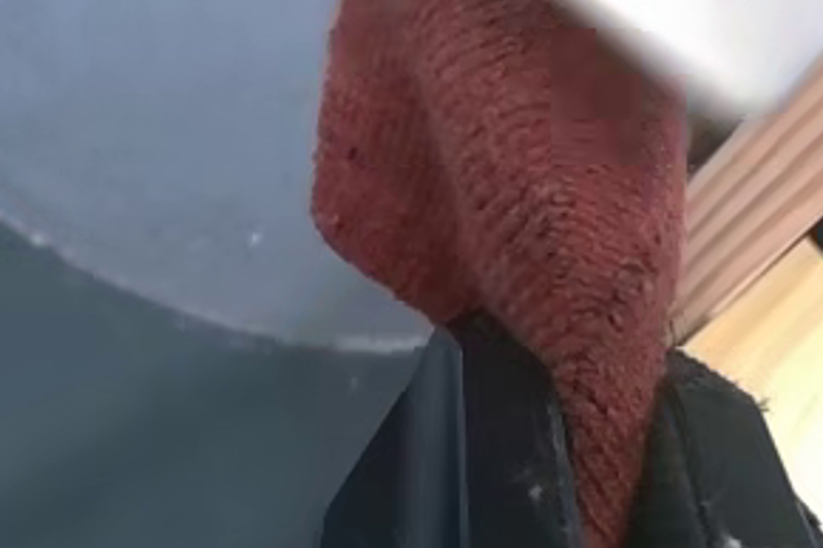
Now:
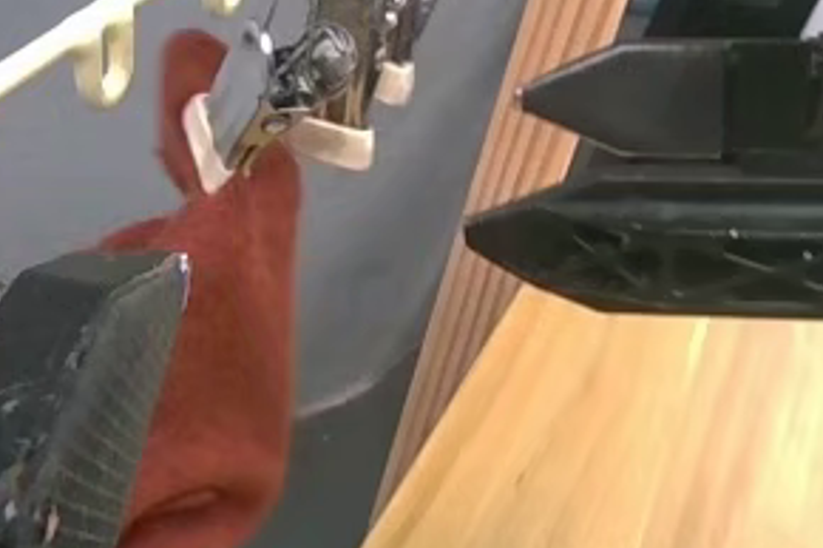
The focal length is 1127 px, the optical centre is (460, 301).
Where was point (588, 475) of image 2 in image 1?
out of view
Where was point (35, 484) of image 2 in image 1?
on the gripper
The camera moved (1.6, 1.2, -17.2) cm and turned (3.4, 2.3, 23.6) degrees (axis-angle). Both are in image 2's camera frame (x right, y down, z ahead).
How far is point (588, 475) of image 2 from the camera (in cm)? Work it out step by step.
Same point in image 1: out of view, so can't triangulate
Depth by eye ≈ 43.2 cm
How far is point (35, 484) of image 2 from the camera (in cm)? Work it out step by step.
Same point in image 1: it moves with the camera, so can't triangulate
Depth by eye ≈ 6.5 cm
